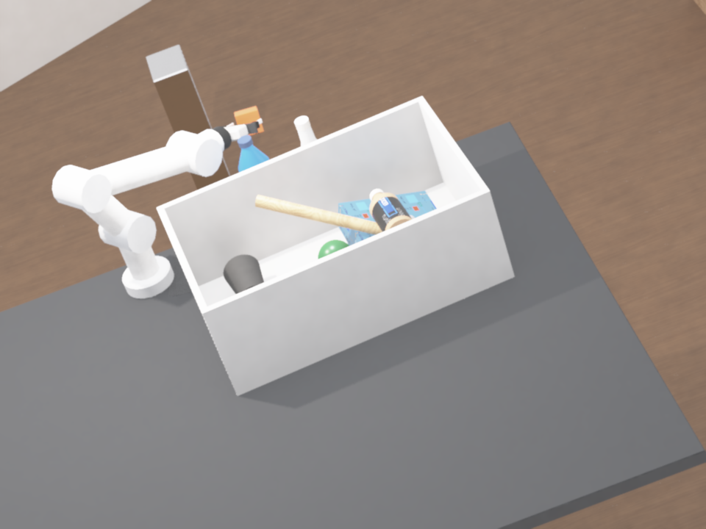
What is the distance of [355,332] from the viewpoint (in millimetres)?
3848

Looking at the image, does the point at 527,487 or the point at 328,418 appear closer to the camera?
the point at 527,487

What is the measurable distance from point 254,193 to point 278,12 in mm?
2900

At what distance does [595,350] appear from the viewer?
3.66 m

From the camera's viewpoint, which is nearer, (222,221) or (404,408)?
(404,408)

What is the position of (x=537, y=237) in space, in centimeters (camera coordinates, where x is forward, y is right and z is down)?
(397.0, 37.6, -5.5)

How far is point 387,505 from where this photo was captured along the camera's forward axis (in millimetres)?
3498

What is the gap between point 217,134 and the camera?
4.19 m

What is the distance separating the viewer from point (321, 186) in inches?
161.80

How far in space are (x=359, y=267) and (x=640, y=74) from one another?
244.3 centimetres

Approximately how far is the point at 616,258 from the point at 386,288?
1653 millimetres

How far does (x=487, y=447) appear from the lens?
3.54 meters

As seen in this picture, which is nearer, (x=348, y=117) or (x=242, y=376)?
(x=242, y=376)

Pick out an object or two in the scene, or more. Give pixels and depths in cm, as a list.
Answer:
- hammer (318, 214): 393.7 cm

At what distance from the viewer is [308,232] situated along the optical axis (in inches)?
163.88

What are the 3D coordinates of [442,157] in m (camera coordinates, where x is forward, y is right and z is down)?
(4.073, 0.186, -0.223)

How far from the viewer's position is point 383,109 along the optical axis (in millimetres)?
6214

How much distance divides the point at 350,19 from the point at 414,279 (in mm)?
3008
